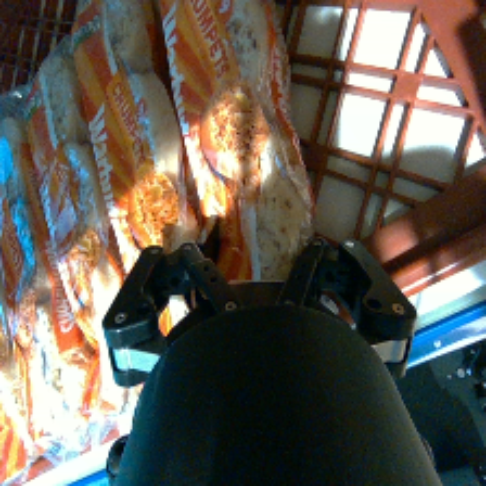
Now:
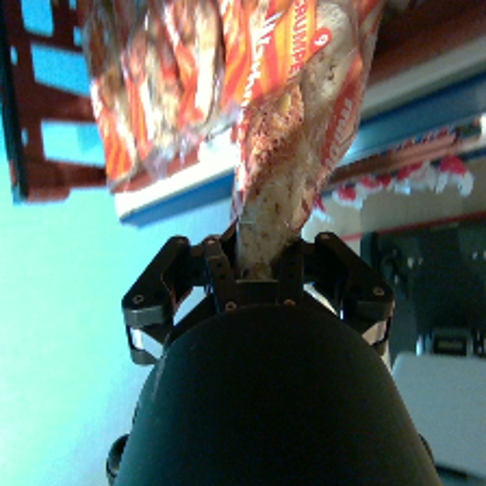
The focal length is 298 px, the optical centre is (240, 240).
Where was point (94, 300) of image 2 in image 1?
out of view
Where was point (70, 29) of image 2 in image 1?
out of view
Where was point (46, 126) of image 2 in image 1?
out of view
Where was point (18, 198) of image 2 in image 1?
out of view
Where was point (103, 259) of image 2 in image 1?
out of view
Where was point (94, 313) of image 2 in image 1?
out of view
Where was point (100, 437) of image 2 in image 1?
out of view
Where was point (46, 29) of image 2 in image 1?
out of view
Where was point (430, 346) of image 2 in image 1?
out of view
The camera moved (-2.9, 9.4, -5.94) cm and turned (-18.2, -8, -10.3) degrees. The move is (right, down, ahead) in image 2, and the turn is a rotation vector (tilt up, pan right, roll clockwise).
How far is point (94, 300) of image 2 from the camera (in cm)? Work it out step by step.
Same point in image 1: out of view, so can't triangulate
Estimated depth ~ 51.3 cm
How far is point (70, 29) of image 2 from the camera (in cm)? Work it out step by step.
Same point in image 1: out of view, so can't triangulate
Estimated depth ~ 41.6 cm
